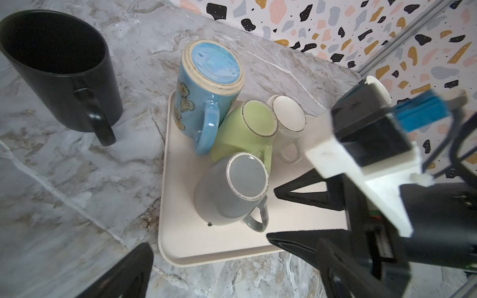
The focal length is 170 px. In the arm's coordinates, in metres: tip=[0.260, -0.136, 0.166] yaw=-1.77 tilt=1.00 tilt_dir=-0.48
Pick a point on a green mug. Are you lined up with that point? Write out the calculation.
Green mug: at (248, 129)
Spot straight below the gripper: (189, 247)
Gap right in the image ~ 0.039 m
Gap up in the image ~ 0.122 m
Image right, in the arm's axes = (cos(yaw), sin(yaw)) = (cos(-1.77), sin(-1.77)) = (-0.198, -0.980)
Image up, in the arm's axes = (-sin(yaw), cos(yaw)) = (0.980, -0.198)
Move = gap right * image right + gap up * image up = 0.039 * (-0.198, -0.980) + 0.122 * (0.980, -0.198) = (0.112, -0.062) m
Goal = tip + move = (0.260, -0.136) + (0.112, -0.062) = (0.372, -0.198) m
Length of the move = sqrt(0.112**2 + (-0.062)**2) = 0.128 m
Lined up (within 0.02 m)? 0.128 >= 0.02, so no
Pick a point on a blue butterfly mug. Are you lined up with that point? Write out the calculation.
Blue butterfly mug: at (206, 85)
Spot straight below the gripper: (189, 247)
Gap right in the image ~ -0.019 m (measured parallel to the ground, though from here the point appears right of the landing spot)
Gap up in the image ~ 0.155 m
Image right, in the arm's axes = (cos(yaw), sin(yaw)) = (cos(-1.77), sin(-1.77)) = (-0.198, -0.980)
Image up, in the arm's axes = (-sin(yaw), cos(yaw)) = (0.980, -0.198)
Move = gap right * image right + gap up * image up = -0.019 * (-0.198, -0.980) + 0.155 * (0.980, -0.198) = (0.156, -0.012) m
Goal = tip + move = (0.260, -0.136) + (0.156, -0.012) = (0.416, -0.148) m
Length of the move = sqrt(0.156**2 + (-0.012)**2) = 0.156 m
Lined up (within 0.02 m)? 0.156 >= 0.02, so no
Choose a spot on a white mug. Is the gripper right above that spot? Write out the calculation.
White mug: at (288, 121)
Spot straight below the gripper: (189, 247)
Gap right in the image ~ 0.123 m
Gap up in the image ~ 0.172 m
Image right, in the arm's axes = (cos(yaw), sin(yaw)) = (cos(-1.77), sin(-1.77)) = (-0.198, -0.980)
Image up, in the arm's axes = (-sin(yaw), cos(yaw)) = (0.980, -0.198)
Move = gap right * image right + gap up * image up = 0.123 * (-0.198, -0.980) + 0.172 * (0.980, -0.198) = (0.144, -0.155) m
Goal = tip + move = (0.260, -0.136) + (0.144, -0.155) = (0.404, -0.291) m
Length of the move = sqrt(0.144**2 + (-0.155)**2) = 0.212 m
Lined up (within 0.02 m)? 0.212 >= 0.02, so no
